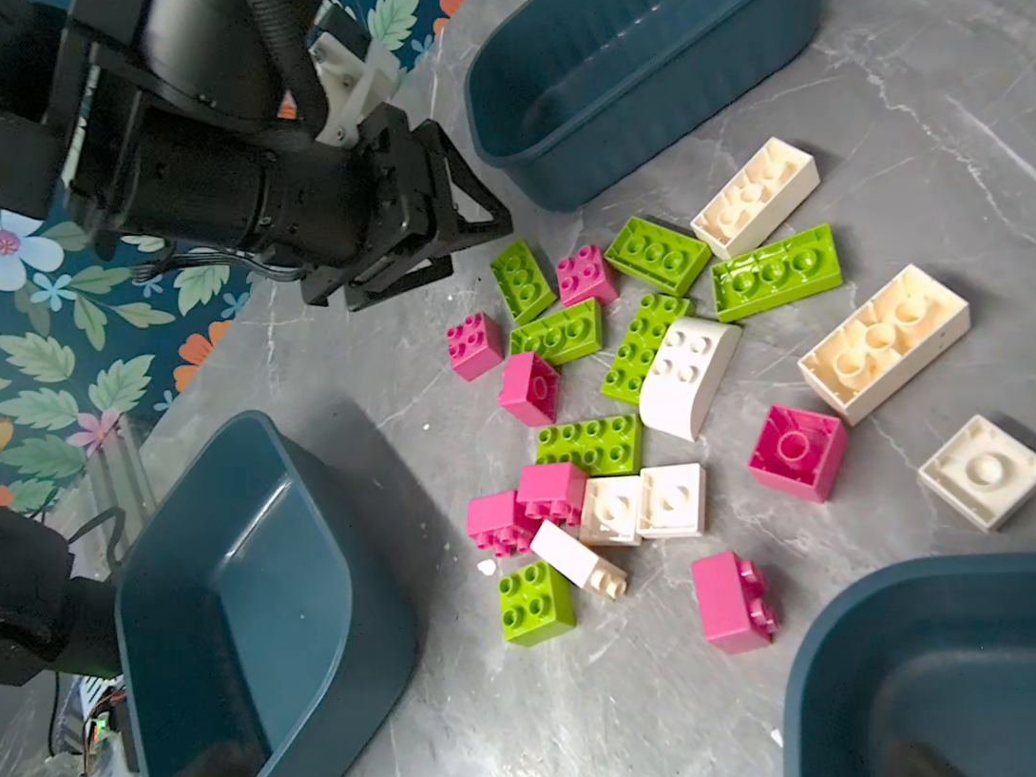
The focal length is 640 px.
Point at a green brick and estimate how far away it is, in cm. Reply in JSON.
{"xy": [662, 312], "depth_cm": 36.6}
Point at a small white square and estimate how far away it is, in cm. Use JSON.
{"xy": [986, 470], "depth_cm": 24.8}
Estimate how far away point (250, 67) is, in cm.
23.9
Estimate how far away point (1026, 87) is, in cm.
31.6
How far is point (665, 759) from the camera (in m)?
0.28
